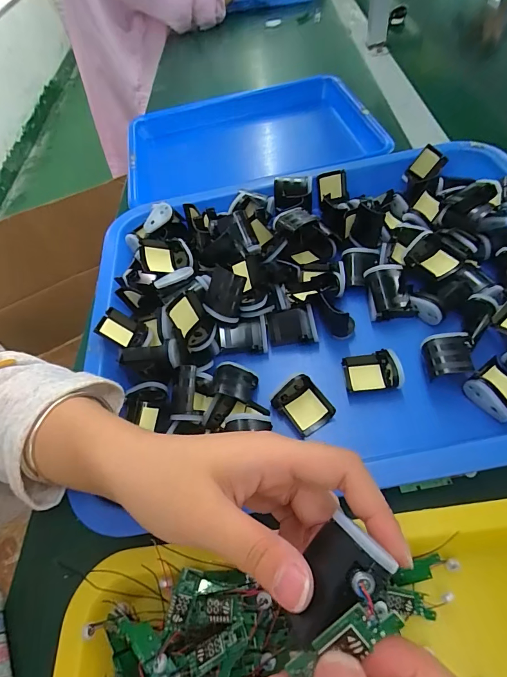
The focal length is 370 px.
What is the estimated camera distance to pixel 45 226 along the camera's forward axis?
2.717ft

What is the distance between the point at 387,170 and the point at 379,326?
20.6 cm

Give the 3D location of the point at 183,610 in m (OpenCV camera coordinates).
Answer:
(-0.038, 0.150, 0.204)

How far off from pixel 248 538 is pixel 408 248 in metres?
0.290

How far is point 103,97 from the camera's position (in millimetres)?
1103

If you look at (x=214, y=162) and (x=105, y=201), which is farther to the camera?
(x=105, y=201)

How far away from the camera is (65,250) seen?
34.61 inches

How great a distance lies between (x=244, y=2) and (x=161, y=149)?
21.78 inches

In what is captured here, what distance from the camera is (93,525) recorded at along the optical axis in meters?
0.234

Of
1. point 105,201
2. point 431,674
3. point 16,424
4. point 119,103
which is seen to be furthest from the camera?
point 119,103

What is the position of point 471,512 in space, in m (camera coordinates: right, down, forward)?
(0.127, 0.101, 0.210)

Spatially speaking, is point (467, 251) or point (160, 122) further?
point (160, 122)

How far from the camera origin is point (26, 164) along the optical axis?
218.4cm

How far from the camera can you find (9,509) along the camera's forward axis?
305 mm

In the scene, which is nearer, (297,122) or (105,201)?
(297,122)

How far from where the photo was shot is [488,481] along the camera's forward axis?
0.245 metres

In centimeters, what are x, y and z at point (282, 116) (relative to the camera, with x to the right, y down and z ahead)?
(4.9, -35.9, 59.3)

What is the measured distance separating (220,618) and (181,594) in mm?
25

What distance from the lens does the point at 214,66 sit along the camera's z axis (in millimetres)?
896

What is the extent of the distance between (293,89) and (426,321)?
463 millimetres

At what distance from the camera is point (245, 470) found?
157 mm

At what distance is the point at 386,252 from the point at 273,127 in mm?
379

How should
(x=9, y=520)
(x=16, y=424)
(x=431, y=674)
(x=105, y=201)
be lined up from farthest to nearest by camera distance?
(x=105, y=201), (x=9, y=520), (x=16, y=424), (x=431, y=674)
